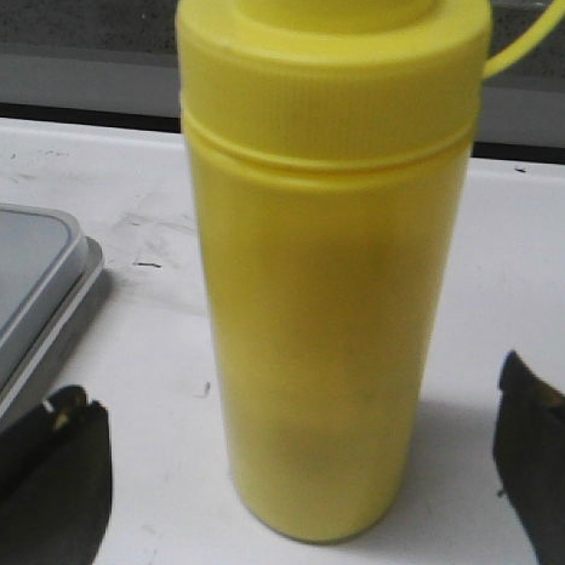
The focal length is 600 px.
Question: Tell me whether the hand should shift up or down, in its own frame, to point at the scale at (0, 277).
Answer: Shift down.

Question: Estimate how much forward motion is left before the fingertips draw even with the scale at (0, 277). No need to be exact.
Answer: The scale at (0, 277): 0.13 m.

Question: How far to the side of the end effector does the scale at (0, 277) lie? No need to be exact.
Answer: Something like 0.12 m to the left.

